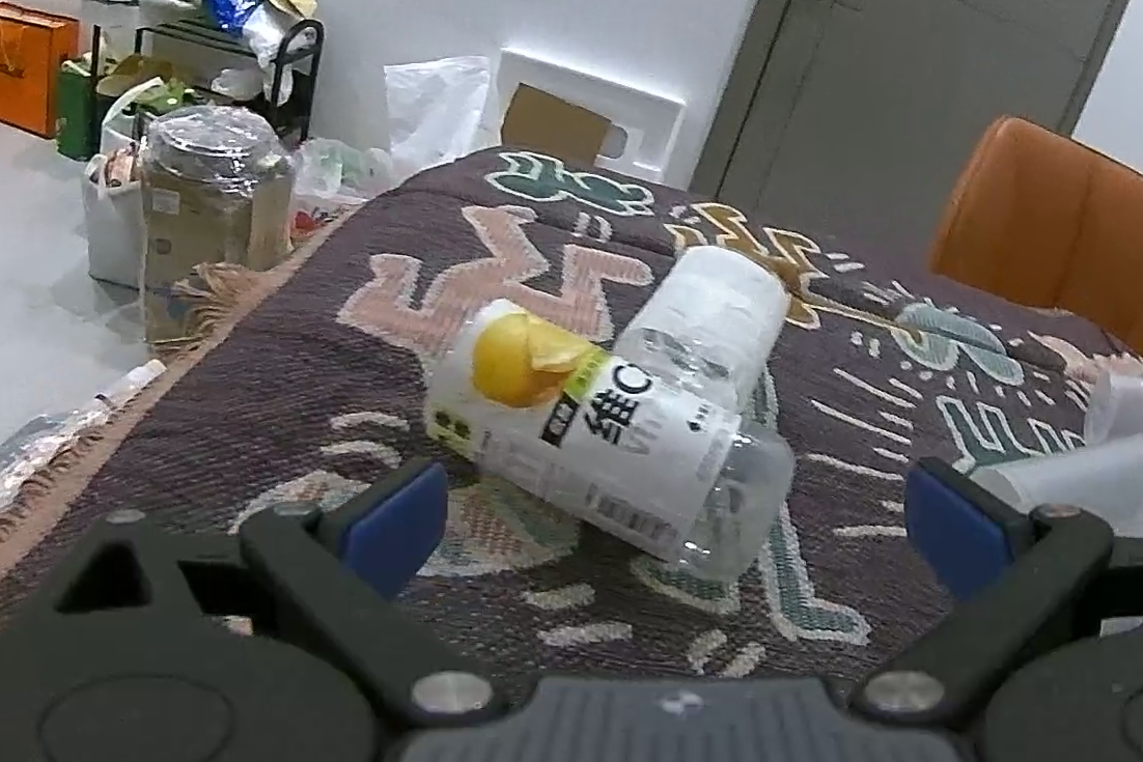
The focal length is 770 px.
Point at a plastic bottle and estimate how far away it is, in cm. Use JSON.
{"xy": [643, 458], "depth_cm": 25.6}
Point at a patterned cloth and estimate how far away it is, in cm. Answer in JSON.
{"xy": [891, 365], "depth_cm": 48.9}
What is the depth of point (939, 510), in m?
0.13
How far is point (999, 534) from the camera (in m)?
0.11
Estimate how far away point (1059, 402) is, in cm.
52.0
